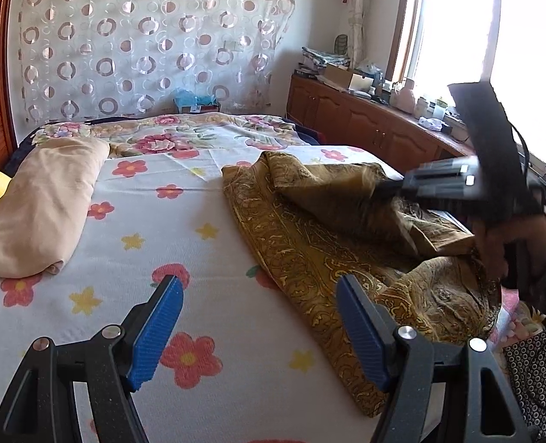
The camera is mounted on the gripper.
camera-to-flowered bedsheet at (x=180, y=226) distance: 0.26m
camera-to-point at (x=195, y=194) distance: 0.31m
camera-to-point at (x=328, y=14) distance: 1.80m
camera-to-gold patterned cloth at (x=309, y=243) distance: 0.26m
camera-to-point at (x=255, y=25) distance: 1.64m
